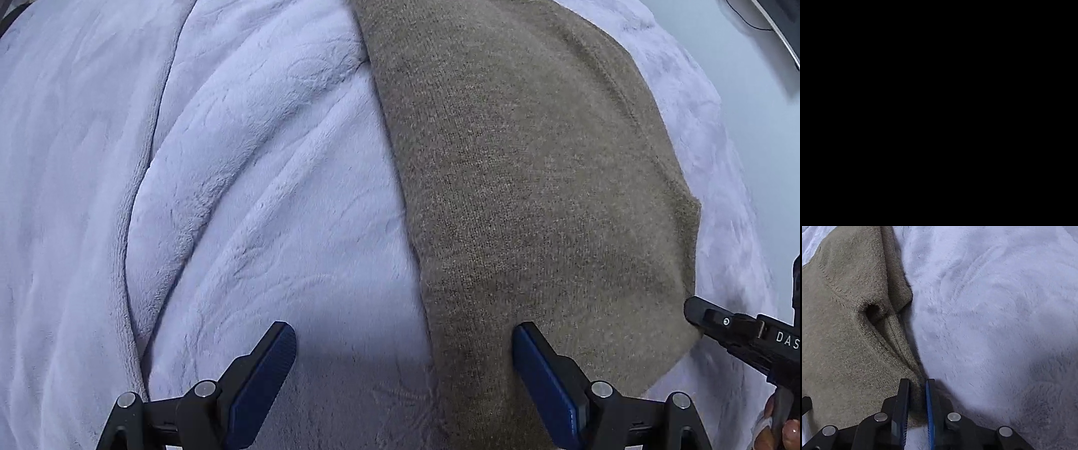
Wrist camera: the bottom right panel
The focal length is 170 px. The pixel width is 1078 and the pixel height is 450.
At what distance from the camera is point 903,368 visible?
0.117 meters

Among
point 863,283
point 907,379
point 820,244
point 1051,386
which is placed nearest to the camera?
point 1051,386

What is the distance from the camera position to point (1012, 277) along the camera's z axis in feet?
0.327

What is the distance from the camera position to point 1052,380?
3.16 inches

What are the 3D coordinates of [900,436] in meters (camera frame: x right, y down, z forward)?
(-0.016, 0.043, 0.063)

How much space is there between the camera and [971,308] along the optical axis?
0.368 feet

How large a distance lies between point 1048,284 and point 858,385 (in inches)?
6.48

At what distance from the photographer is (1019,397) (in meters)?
0.089

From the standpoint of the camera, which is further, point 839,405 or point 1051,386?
point 839,405

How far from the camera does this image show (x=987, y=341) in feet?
0.342

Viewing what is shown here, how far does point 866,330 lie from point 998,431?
0.112 meters

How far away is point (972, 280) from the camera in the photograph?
11.4 cm

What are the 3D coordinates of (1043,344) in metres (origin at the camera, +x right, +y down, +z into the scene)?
(0.061, 0.003, 0.086)

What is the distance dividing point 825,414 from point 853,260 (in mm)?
176

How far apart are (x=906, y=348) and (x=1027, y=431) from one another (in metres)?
0.102

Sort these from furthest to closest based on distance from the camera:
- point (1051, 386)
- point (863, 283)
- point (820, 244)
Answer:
1. point (820, 244)
2. point (863, 283)
3. point (1051, 386)

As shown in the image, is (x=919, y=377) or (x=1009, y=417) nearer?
(x=1009, y=417)

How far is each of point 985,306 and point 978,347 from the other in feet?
0.088

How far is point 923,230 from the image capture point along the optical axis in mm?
145

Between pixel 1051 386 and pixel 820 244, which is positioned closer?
pixel 1051 386

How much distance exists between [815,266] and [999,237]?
0.792 ft

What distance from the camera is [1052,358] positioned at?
8.2cm

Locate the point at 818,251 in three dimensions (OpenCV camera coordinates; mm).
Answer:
(-180, -138, 187)
